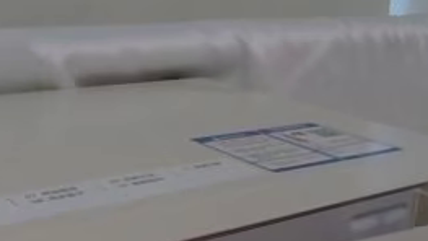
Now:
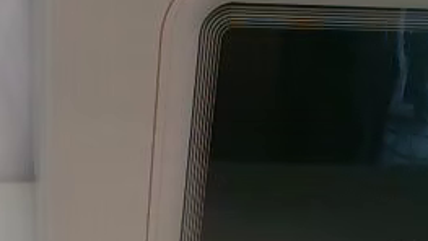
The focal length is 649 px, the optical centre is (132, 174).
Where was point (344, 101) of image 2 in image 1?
out of view
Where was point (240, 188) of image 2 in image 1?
out of view
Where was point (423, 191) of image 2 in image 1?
out of view
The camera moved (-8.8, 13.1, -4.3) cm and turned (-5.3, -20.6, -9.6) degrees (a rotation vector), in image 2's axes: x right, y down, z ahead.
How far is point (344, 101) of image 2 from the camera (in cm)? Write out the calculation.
Same point in image 1: out of view, so can't triangulate
Depth ≈ 25.2 cm
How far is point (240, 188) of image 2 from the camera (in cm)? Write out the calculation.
Same point in image 1: out of view, so can't triangulate
Depth ≈ 26.2 cm
